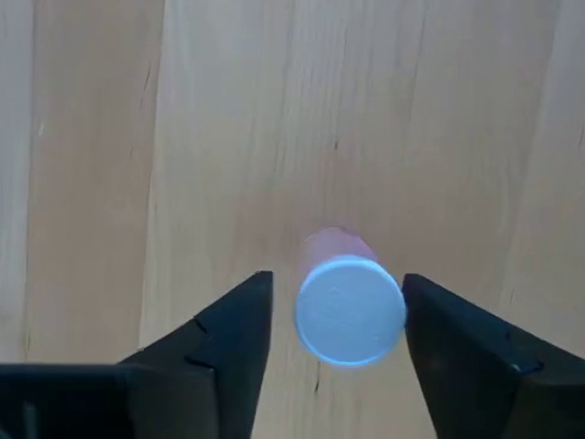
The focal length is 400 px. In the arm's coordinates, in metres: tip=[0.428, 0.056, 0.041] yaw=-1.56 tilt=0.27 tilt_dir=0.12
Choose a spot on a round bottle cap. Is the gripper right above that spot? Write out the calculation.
Round bottle cap: at (350, 310)
Spot straight below the gripper: (339, 292)
Gap right in the picture ~ 0.002 m
Gap up in the picture ~ 0.000 m
Picture right, in the arm's axes = (cos(yaw), sin(yaw)) = (cos(-1.56), sin(-1.56)) = (0.011, -1.000)
Picture up, in the arm's axes = (-sin(yaw), cos(yaw)) = (1.000, 0.011)
Move = gap right * picture right + gap up * picture up = 0.002 * (0.011, -1.000) + 0.000 * (1.000, 0.011) = (0.000, -0.002) m
Target = tip + move = (0.428, 0.056) + (0.000, -0.002) = (0.428, 0.054) m
Length of the move = sqrt(0.000**2 + (-0.002)**2) = 0.002 m
Lined up (within 0.02 m)? 0.002 < 0.02, so yes
